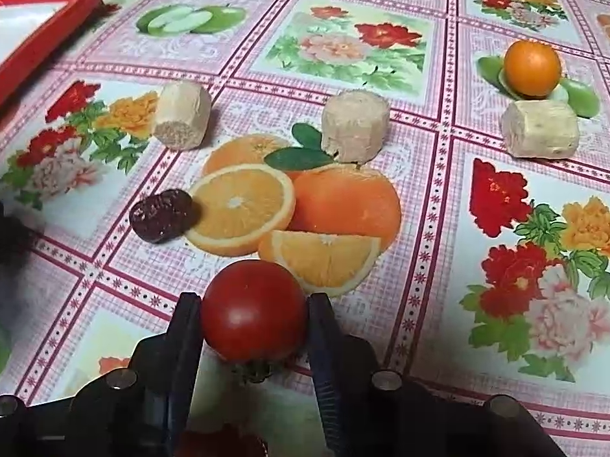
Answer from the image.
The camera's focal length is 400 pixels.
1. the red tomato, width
Approximately 3.0 centimeters.
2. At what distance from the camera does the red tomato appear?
Approximately 10.6 centimeters.
